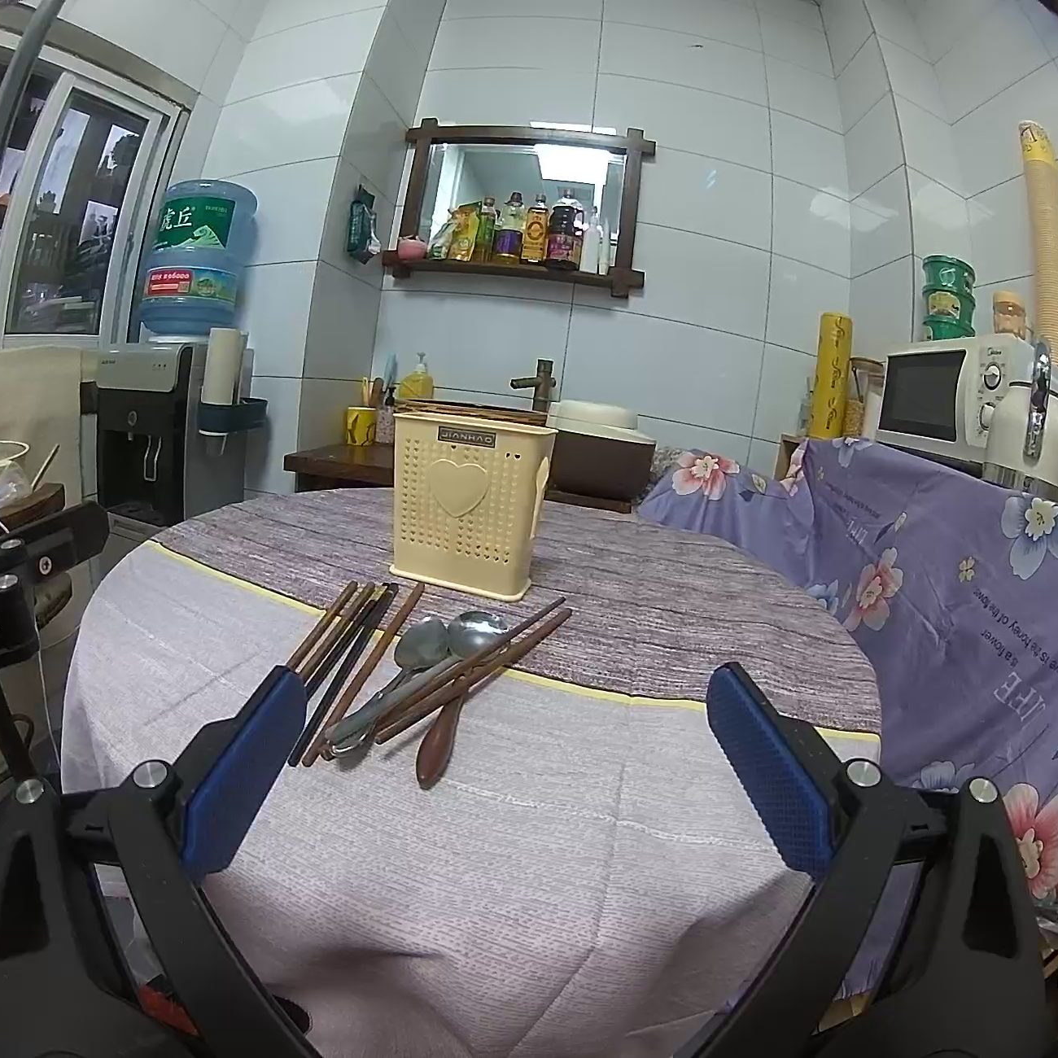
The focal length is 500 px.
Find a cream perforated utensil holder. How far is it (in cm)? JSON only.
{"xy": [469, 479], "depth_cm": 43.4}
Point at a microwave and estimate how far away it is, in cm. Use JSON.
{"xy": [926, 391], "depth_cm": 74.7}
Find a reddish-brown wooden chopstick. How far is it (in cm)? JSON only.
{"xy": [420, 706], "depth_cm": 26.8}
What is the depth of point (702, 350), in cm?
133.1
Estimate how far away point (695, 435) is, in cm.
139.3
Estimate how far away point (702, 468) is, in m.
0.97
